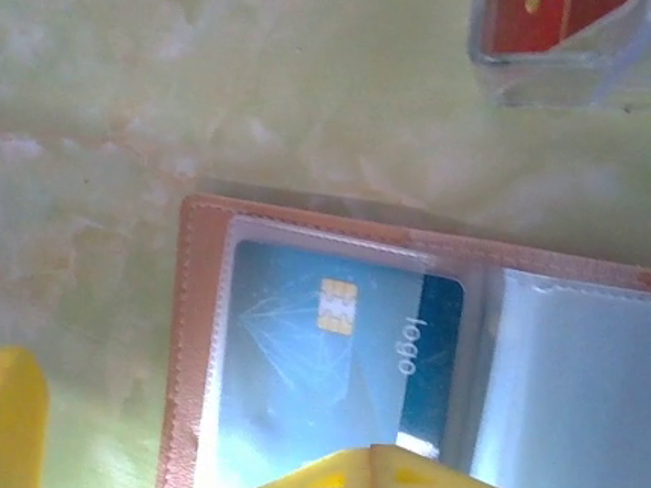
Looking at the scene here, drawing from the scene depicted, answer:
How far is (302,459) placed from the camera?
130mm

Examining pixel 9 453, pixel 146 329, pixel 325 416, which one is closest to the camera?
pixel 9 453

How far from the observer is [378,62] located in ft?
0.42

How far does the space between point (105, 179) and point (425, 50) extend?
3.75 inches

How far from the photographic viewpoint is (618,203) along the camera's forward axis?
10.6 centimetres

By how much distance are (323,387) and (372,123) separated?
0.190ft

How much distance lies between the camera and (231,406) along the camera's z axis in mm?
139

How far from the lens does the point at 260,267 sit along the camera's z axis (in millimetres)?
133

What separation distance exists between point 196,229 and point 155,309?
1.19 inches

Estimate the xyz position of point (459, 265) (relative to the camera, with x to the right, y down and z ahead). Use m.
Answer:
(0.026, 0.004, 0.114)

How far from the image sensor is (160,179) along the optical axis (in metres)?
0.16

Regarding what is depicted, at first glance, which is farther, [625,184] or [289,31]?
[289,31]

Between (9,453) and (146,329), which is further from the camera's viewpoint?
(146,329)

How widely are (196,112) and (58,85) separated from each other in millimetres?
51

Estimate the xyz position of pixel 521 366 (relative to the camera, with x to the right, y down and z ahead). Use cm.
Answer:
(3.7, 2.3, 10.9)

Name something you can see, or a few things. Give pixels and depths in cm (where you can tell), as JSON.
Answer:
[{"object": "clear tray", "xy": [598, 70]}, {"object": "bright blue credit card", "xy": [323, 352], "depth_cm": 12.6}]

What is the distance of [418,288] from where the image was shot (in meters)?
0.12

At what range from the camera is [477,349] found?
0.11 m
